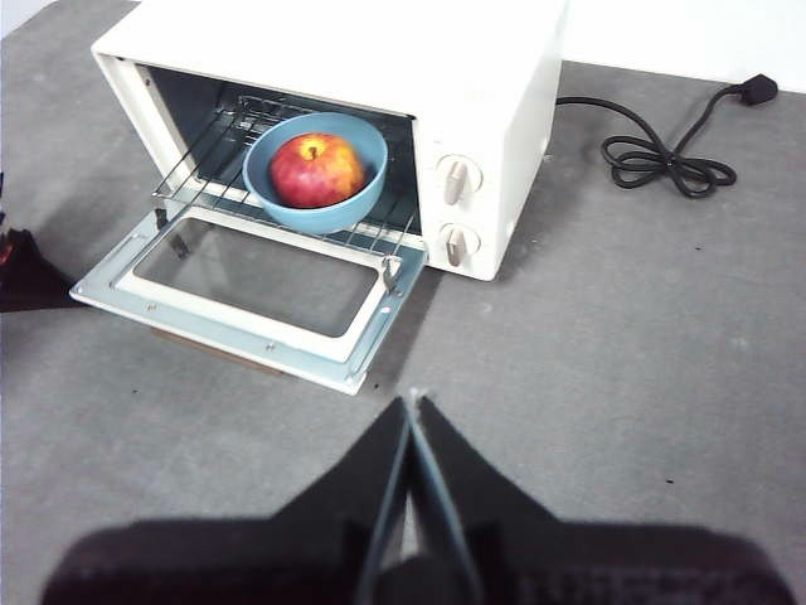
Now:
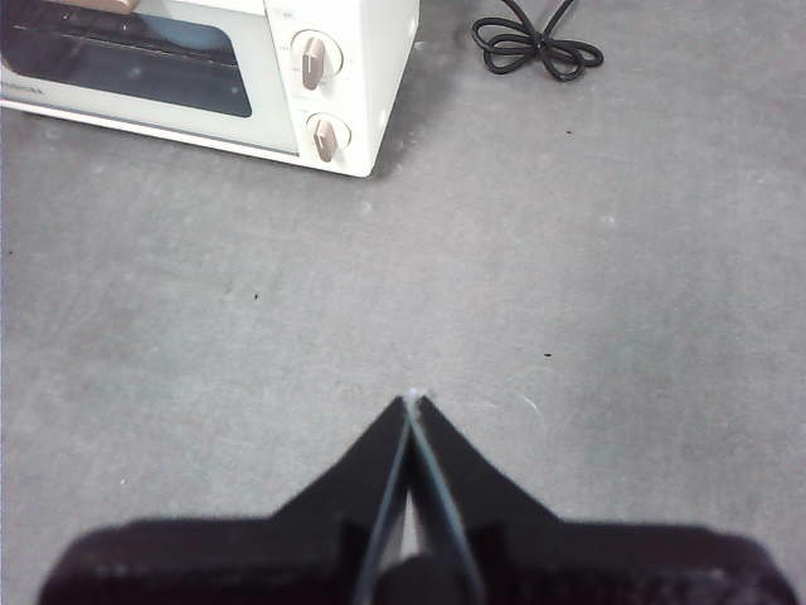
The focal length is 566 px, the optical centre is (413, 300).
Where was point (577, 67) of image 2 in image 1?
[708, 185]
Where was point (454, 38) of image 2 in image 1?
[581, 152]
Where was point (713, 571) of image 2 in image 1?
on the gripper
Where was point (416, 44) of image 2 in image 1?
[545, 158]
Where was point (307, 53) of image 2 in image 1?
[451, 174]
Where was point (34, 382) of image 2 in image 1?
[174, 445]
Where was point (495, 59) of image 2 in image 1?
[623, 175]
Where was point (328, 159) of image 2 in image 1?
[456, 264]
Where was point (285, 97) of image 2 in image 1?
[424, 208]
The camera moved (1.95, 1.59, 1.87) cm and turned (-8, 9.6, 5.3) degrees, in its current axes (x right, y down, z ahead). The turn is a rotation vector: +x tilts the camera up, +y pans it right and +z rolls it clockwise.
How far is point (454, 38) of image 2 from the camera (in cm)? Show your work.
Same point in image 1: (581, 152)
Lens distortion: small
Corrected for the turn = (581, 152) rotated by (8, -9.6, -5.3) degrees = (469, 59)
Disparity in y = 59 − 38 = 21 px
Pixels from centre = 59 − 300 = -241 px
Depth = (focal length × move down − pixels from centre × move ahead) ÷ disparity = (566 × 1.59 − (-241) × 1.87) ÷ 21 = (899.94 − (-450.67)) ÷ 21 = 1350.61 ÷ 21 = 64.3 cm
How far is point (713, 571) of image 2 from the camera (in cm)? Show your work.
Same point in image 1: it moves with the camera, so can't triangulate
Depth ≈ 5.3 cm
